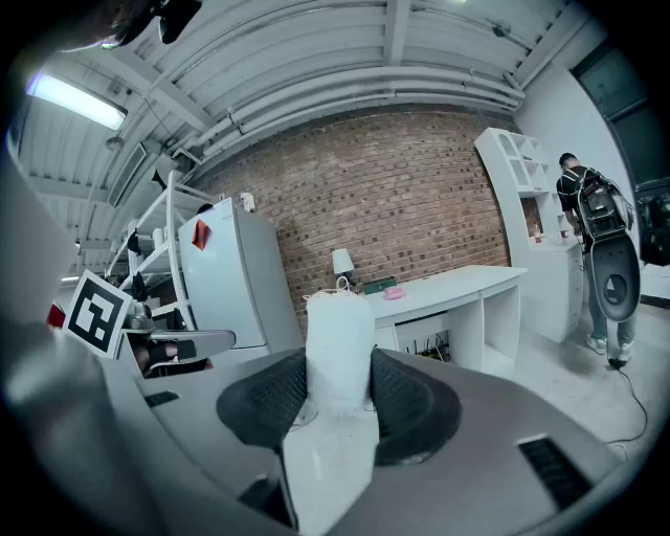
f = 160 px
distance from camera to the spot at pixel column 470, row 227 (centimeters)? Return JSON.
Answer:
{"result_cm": 130.4}
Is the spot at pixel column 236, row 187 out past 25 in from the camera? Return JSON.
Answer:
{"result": true}
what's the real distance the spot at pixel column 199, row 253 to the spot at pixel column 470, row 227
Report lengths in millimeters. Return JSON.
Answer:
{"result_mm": 2296}
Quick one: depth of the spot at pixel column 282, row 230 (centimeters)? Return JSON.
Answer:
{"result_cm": 145.2}
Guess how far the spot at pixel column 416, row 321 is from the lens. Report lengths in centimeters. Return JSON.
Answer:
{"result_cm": 129.3}
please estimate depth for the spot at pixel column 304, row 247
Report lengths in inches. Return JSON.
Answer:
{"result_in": 56.6}
